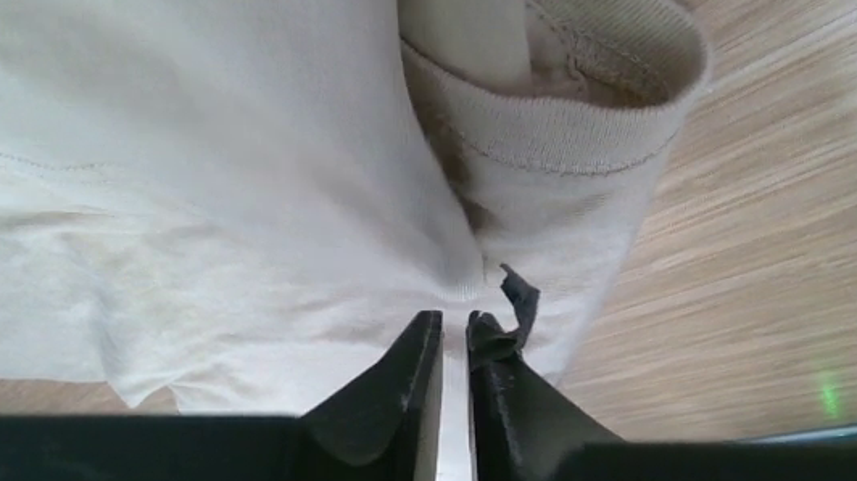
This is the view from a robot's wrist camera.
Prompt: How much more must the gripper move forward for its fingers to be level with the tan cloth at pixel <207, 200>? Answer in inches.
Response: 1.3

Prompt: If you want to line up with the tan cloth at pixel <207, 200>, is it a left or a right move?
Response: left

